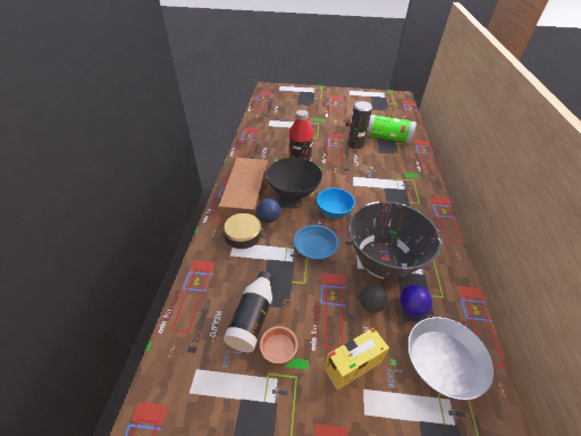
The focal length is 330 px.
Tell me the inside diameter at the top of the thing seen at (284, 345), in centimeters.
5.7

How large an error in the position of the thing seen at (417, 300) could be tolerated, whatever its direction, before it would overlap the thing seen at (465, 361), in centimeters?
1.1

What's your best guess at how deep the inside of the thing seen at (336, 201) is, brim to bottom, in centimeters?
2.9

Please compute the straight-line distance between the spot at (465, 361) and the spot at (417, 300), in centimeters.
12.5

